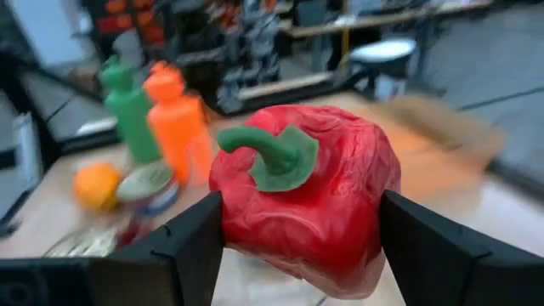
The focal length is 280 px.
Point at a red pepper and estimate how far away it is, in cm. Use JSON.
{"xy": [306, 191], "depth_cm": 9.2}
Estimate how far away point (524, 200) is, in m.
0.354
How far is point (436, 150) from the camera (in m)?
0.466
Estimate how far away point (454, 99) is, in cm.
244.7
